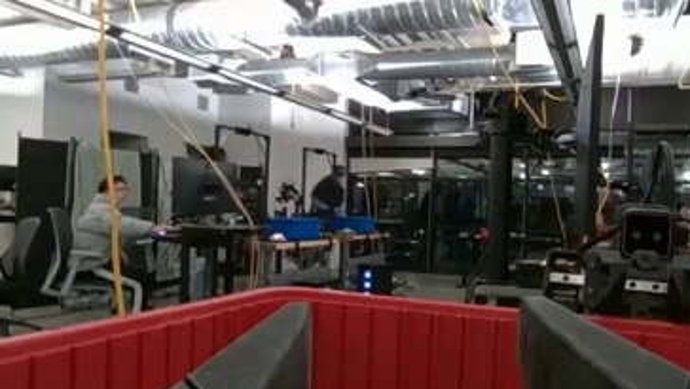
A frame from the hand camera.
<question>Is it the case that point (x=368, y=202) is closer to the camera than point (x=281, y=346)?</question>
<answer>no</answer>
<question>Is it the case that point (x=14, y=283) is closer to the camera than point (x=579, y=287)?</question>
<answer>no</answer>
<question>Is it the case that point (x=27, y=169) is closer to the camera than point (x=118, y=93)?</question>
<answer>yes</answer>
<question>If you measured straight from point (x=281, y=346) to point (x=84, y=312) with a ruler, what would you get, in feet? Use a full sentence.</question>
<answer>Taking depth into account, point (x=281, y=346) and point (x=84, y=312) are 16.5 ft apart.</answer>
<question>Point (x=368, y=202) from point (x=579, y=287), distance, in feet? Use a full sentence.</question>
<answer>A straight line from point (x=368, y=202) to point (x=579, y=287) would be 17.5 ft long.</answer>
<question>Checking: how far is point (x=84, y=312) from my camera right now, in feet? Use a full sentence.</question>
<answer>The z-distance from the camera to point (x=84, y=312) is 15.2 ft.</answer>
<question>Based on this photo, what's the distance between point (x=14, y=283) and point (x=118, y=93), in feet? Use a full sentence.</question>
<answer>The straight-line distance between point (x=14, y=283) and point (x=118, y=93) is 6.9 ft.</answer>
